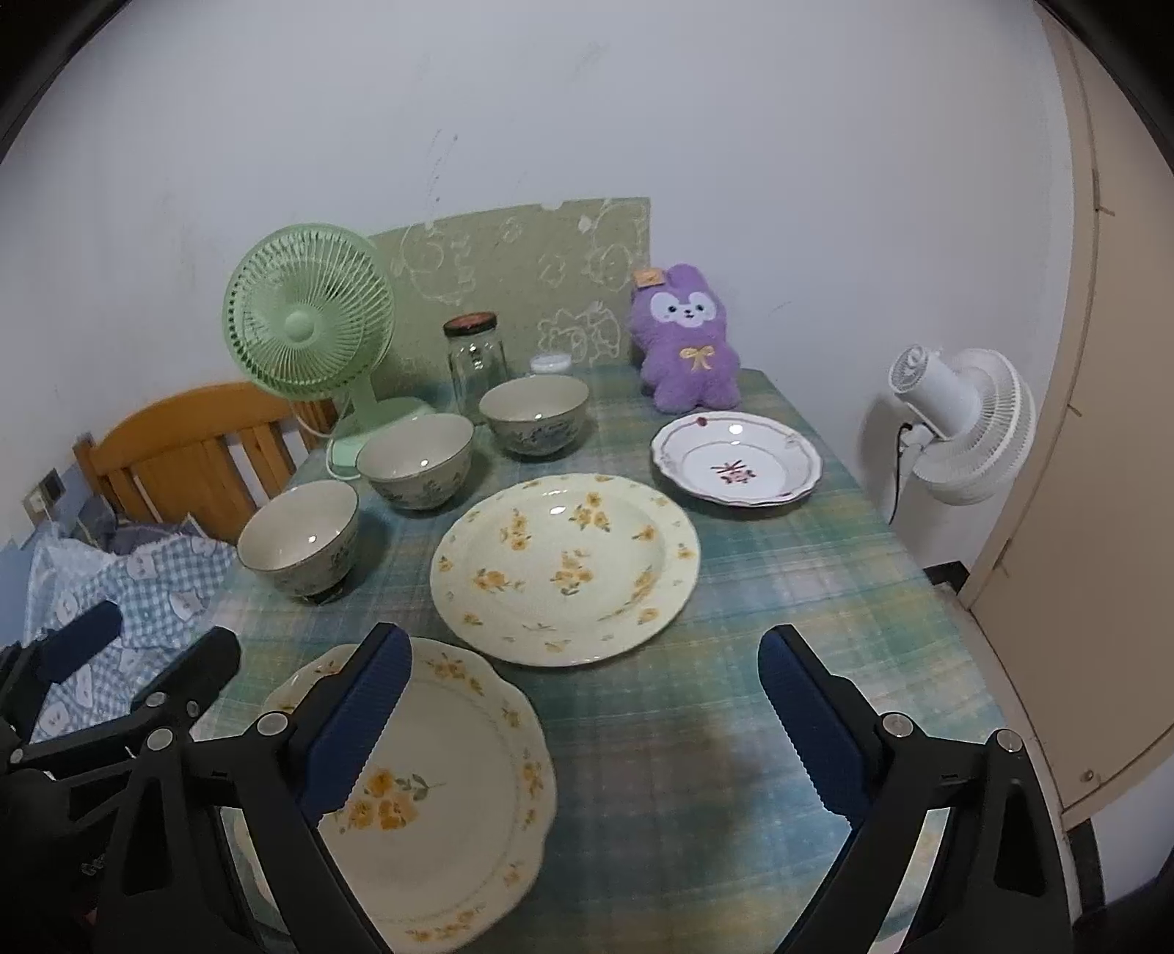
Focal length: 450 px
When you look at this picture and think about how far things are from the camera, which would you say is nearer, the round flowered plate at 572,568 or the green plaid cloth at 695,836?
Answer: The green plaid cloth
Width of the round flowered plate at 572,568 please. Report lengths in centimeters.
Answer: 20.1 centimeters
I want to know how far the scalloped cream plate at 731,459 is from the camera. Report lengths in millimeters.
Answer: 472 millimeters
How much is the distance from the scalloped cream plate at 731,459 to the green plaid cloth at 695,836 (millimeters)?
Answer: 374 millimeters
